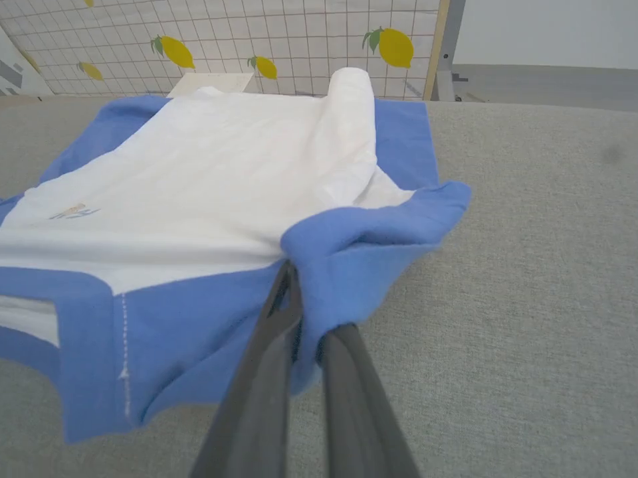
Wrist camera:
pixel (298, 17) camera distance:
30.1in
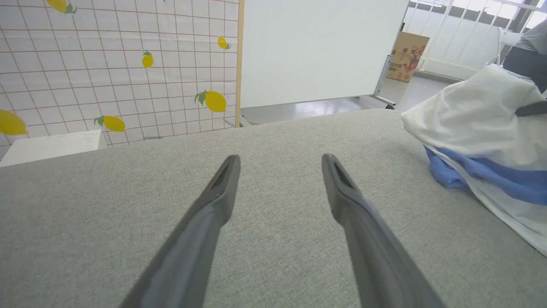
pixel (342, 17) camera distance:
42.7in
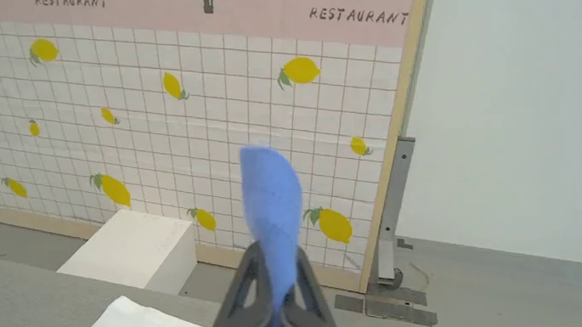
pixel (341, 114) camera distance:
34.6in
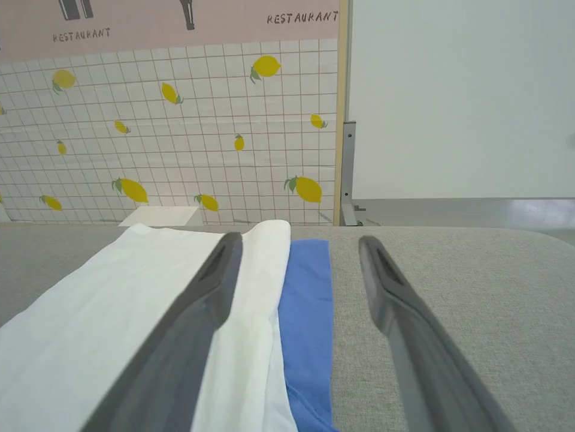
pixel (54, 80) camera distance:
33.2in
